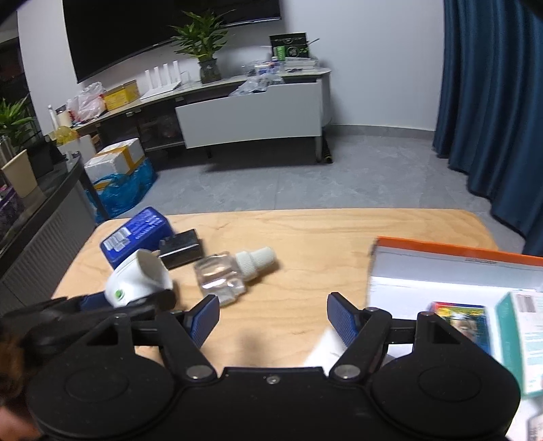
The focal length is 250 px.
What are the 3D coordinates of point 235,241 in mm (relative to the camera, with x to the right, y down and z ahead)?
(-42, 2, 277)

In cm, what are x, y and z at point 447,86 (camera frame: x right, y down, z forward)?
(88.9, -78.3, 88.9)

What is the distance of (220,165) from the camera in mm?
1250

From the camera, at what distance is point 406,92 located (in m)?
1.112

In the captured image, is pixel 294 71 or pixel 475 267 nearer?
pixel 475 267

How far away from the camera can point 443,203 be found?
87.7 cm

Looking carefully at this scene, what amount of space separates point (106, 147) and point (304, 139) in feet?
3.634

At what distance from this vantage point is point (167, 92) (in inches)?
41.08

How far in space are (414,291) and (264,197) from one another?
843 mm

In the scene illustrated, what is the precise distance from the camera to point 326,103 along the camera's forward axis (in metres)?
1.027

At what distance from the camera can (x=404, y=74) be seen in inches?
40.88

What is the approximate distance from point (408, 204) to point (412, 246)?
0.830 metres

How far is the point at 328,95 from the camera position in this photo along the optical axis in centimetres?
102.5

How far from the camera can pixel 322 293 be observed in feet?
0.709

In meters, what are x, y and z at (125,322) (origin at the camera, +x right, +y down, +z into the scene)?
(-0.055, 0.031, 0.078)

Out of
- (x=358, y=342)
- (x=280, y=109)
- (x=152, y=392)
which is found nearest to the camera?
(x=152, y=392)

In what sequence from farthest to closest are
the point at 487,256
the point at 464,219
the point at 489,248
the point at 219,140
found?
the point at 219,140 → the point at 464,219 → the point at 489,248 → the point at 487,256

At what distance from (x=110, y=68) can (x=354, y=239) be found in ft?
5.743

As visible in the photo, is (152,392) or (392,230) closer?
(152,392)

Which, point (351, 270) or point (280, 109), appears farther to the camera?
point (280, 109)

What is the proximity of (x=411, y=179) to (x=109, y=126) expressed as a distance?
1.566 meters

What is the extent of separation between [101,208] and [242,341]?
648 millimetres

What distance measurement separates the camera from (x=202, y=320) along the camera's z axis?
105 mm
